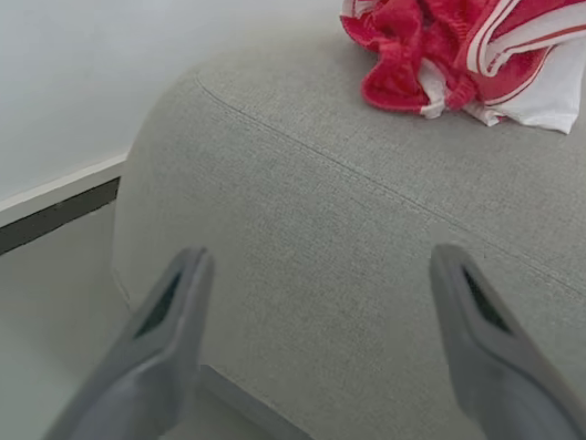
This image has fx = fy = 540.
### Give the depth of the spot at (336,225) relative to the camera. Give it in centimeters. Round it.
37cm.

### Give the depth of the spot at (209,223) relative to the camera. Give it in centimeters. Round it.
41cm.

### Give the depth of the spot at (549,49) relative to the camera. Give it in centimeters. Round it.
38cm.

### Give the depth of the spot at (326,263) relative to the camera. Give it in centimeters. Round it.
37cm.

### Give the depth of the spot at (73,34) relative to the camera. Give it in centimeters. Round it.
58cm.

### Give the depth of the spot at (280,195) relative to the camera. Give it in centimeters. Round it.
38cm.

